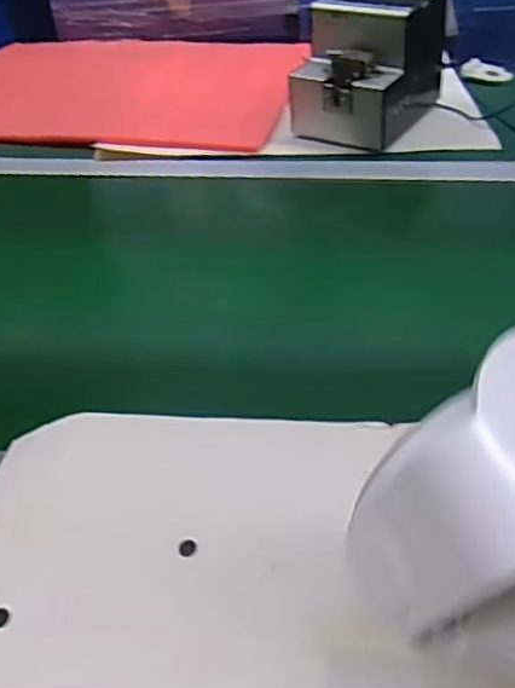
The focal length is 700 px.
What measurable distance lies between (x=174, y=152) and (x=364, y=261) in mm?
644

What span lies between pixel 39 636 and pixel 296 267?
1.099 m

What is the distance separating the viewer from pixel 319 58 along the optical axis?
82.8 cm

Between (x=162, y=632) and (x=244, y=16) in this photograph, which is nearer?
(x=162, y=632)

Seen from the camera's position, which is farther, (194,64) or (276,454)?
(194,64)

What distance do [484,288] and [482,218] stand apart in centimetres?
13.8

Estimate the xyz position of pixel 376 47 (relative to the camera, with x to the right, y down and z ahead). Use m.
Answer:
(0.137, -0.341, 0.781)

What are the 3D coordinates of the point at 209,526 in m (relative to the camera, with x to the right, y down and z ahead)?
(-0.027, 0.106, 0.425)

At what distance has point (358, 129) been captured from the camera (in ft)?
2.627

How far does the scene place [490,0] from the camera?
41.91 inches

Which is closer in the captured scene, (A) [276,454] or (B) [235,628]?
(B) [235,628]

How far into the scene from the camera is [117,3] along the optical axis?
1126mm

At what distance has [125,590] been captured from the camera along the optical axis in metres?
0.402

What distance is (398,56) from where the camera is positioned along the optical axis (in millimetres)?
772

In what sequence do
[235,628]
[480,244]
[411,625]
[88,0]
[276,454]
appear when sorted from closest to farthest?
[411,625] → [235,628] → [276,454] → [88,0] → [480,244]

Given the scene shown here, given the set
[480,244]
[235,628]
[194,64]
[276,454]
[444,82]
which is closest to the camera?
[235,628]

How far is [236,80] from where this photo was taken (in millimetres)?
1017

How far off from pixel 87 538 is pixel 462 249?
3.571 ft

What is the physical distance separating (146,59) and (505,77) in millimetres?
536

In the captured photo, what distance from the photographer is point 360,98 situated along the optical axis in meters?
0.776

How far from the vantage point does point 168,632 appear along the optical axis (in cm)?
38.2

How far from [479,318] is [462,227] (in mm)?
181

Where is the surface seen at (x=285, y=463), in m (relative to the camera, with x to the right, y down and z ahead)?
(0.018, 0.074, 0.446)
